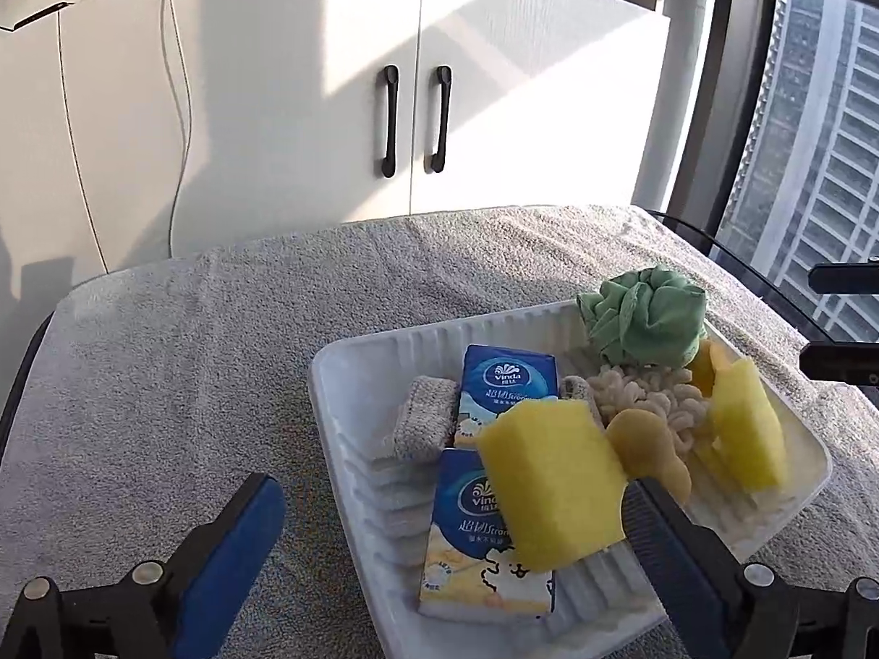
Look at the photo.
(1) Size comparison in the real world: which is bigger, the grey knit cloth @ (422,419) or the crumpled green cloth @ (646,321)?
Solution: crumpled green cloth
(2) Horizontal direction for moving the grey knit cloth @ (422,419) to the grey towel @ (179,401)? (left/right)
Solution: left
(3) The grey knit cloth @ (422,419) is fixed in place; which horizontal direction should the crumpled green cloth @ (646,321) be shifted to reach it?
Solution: left
